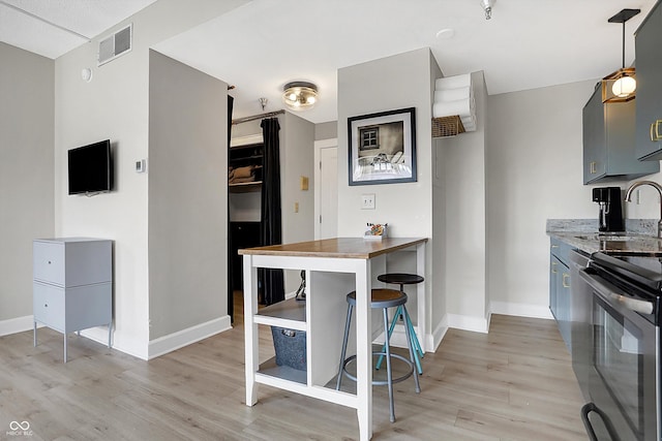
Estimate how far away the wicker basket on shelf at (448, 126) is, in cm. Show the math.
Opposite edges: (431, 130), (464, 127)
Physical size ≈ 25.9 cm
Apparent size = √((464 - 431)² + (130 - 127)²) = 33 px
Focal length ≈ 340 px
Distance from the camera = focal length × physical size / apparent size = 340 × 25.9 / 33 = 266.8 cm
